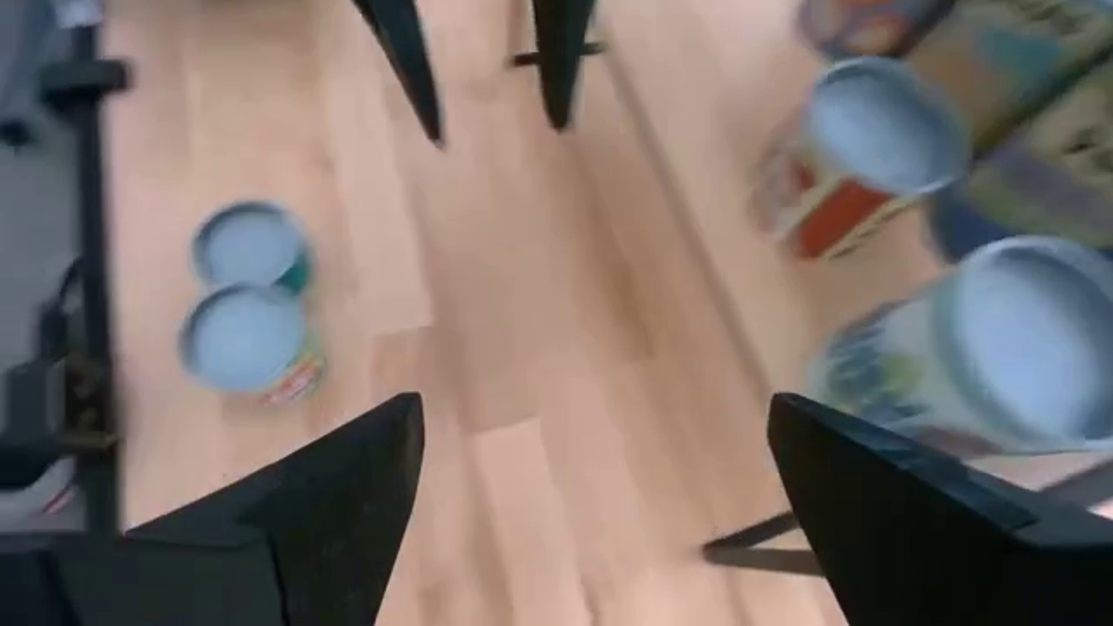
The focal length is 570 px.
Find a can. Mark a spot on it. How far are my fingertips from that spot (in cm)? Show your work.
Where the fingertips would meet: at (606, 413), depth: about 10.9 cm
Can: at (249, 348), depth: about 31.0 cm
Ahead = object depth - fingertip depth = 31.0 - 10.9 = 20.1 cm
Right of the fingertips: about -17.7 cm
Down from the fingertips: about -0.1 cm
Straight-line distance = sqrt(ahead^2 + right^2 + down^2) = sqrt(20.1^2 + (-17.7)^2 + (-0.1)^2) = 26.8 cm
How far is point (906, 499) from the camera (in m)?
0.072
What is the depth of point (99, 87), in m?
0.406
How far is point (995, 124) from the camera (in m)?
0.256
